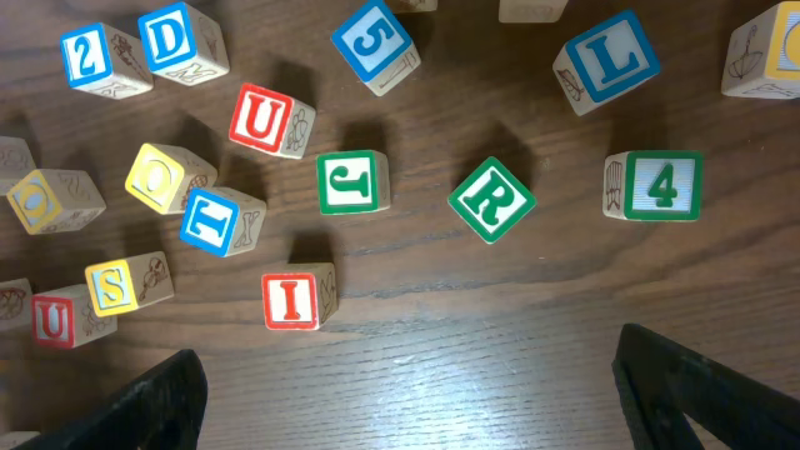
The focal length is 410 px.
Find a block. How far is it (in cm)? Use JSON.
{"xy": [606, 61], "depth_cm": 17.3}
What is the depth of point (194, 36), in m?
0.21
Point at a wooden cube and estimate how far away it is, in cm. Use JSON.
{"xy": [301, 298], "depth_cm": 20.7}
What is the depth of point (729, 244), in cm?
19.6
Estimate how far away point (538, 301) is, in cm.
21.5
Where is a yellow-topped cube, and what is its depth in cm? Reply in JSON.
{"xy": [129, 281], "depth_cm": 22.7}
